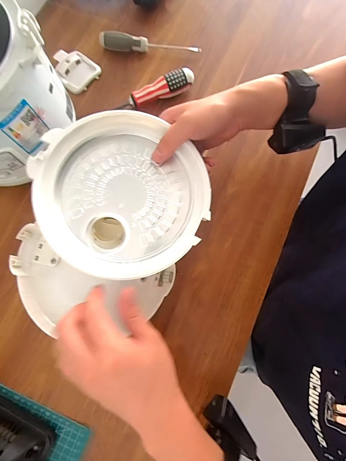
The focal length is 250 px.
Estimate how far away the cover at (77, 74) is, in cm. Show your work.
Edge pixels: (59, 50), (89, 84)
Physical span parallel to the image plane: about 8.7 cm
Span in the image = sqrt((89 - 59)^2 + (84 - 50)^2) = 45 px
Depth = focal length * physical span / span in the image = 250 * 8.7 / 45 = 48.3 cm
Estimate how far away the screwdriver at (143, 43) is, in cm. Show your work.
Edge pixels: (99, 39), (200, 48)
Physical span parallel to the image plane: about 19.4 cm
Span in the image = sqrt((200 - 99)^2 + (48 - 39)^2) = 101 px
Depth = focal length * physical span / span in the image = 250 * 19.4 / 101 = 48.0 cm
